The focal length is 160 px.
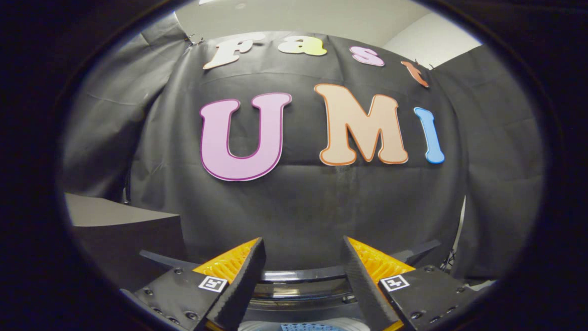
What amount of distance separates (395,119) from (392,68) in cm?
41.0

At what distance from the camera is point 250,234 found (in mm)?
413

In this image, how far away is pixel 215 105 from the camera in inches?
18.62

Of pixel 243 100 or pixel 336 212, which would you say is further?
pixel 243 100

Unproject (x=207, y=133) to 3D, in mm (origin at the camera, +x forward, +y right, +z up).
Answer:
(461, -274, 120)

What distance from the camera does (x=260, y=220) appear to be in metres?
0.421

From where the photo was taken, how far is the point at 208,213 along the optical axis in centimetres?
42.5

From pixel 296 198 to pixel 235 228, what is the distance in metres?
0.203

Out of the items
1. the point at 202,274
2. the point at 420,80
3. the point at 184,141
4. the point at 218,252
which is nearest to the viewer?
the point at 202,274

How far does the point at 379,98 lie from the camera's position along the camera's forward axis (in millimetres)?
481

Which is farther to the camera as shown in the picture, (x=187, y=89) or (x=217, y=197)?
(x=187, y=89)

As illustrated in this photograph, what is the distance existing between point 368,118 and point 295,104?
227 millimetres

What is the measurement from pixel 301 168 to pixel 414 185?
38.9cm

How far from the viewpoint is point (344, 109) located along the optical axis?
0.443 metres

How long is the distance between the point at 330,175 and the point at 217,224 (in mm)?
369

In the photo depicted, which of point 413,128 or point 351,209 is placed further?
point 413,128

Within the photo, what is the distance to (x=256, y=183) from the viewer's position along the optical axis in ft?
1.434

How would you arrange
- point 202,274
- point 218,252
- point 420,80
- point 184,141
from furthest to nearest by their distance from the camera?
point 420,80 → point 184,141 → point 218,252 → point 202,274

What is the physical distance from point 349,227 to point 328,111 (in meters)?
0.380

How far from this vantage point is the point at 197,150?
0.457 meters

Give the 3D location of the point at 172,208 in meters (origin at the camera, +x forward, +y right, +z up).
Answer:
(0.421, -0.413, -0.150)

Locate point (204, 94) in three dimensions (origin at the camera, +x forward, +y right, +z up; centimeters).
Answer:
(48.4, -33.1, 30.5)

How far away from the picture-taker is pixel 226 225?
1.372 feet
